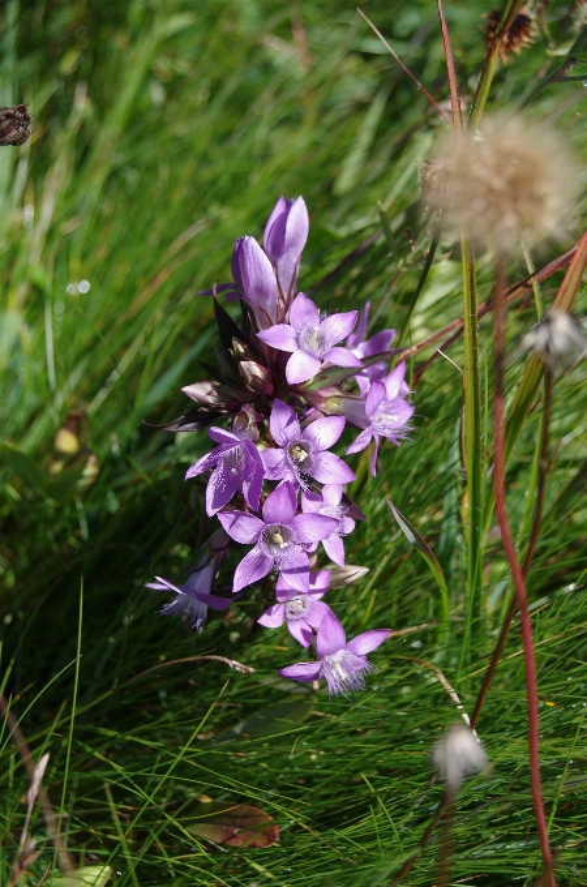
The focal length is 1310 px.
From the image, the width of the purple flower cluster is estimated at 5.3 cm.
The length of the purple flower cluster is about 10.4 cm.
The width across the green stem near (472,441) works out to 0.4 cm.
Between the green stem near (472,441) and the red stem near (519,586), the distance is 6.6 cm.
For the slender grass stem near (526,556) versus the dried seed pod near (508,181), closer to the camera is the dried seed pod.
